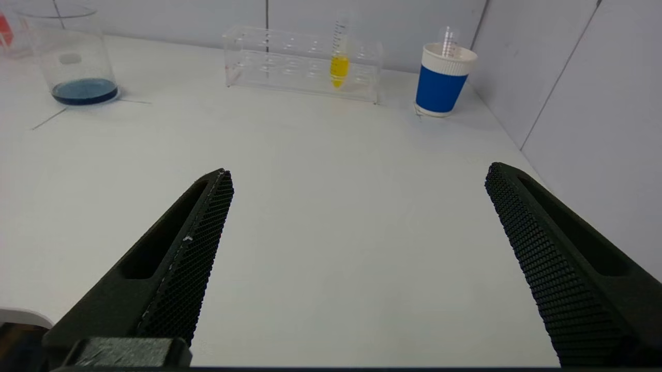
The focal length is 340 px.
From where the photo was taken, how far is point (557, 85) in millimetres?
400

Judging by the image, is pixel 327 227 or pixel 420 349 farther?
pixel 327 227

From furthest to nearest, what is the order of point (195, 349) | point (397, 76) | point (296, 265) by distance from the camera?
point (397, 76) → point (296, 265) → point (195, 349)

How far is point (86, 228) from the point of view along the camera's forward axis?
270 millimetres

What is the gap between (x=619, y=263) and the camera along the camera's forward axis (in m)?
0.080

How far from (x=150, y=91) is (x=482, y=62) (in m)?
0.555

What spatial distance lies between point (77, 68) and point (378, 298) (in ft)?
1.428

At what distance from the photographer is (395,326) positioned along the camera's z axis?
0.232m

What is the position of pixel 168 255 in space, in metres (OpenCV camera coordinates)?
(-0.041, 0.016, 0.084)

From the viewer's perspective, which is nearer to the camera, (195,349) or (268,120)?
(195,349)

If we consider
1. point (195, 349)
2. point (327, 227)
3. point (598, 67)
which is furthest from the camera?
point (598, 67)

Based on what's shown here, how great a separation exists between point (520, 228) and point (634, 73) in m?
0.314

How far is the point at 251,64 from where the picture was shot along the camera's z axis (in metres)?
0.546

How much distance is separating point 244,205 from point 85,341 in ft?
0.834

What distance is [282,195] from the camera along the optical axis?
33.1cm

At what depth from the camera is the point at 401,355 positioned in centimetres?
21.7

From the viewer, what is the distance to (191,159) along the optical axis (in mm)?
361

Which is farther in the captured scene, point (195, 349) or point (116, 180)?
point (116, 180)

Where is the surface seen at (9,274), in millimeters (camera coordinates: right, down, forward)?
(-223, 58, 231)

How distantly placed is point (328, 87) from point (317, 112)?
0.074m

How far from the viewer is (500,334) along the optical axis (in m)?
0.236

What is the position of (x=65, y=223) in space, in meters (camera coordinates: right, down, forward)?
(-0.218, 0.027, 0.272)

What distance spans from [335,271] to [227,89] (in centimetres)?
36.5
